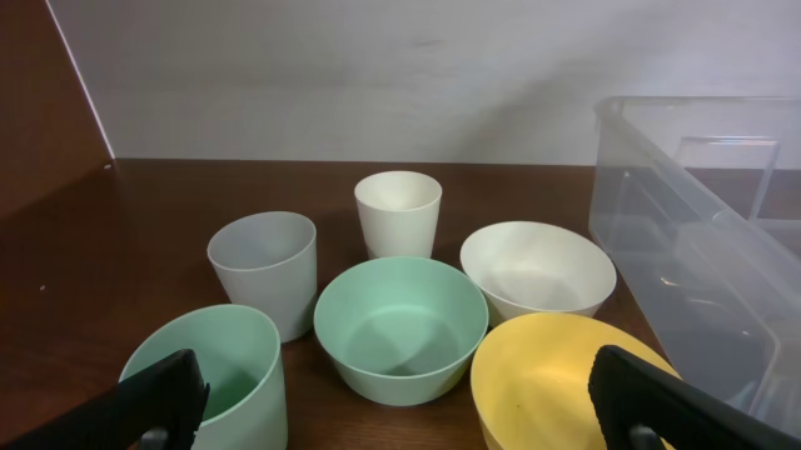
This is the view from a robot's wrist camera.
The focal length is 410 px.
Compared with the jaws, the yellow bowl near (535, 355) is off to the right.
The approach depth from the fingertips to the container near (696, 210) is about 140 mm.
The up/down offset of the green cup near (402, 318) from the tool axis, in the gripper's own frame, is 141 mm down.
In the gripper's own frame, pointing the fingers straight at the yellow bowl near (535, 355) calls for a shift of 92 mm to the right and 130 mm down.
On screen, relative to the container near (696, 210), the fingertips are lower.
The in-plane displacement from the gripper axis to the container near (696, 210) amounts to 169 mm to the right and 21 mm down.
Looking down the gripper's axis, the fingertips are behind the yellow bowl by 140 mm.
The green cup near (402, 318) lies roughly 239 mm from the fingertips.
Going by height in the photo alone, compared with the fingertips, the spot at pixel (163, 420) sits lower.
